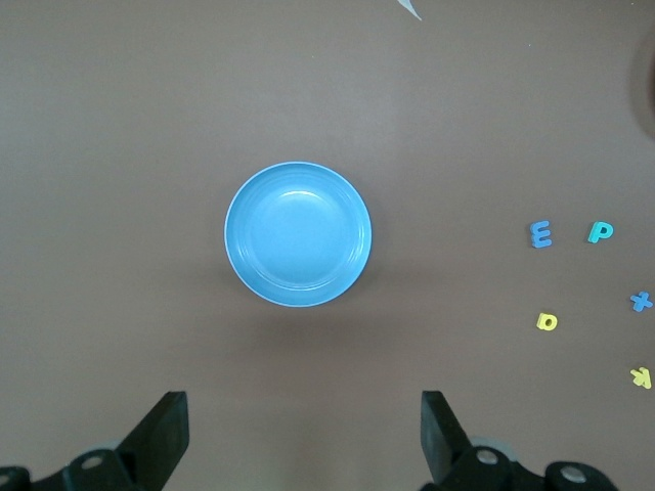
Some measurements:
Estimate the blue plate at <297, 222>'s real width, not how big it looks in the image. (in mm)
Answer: approximately 196 millimeters
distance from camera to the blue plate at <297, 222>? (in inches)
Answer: approximately 21.6 inches
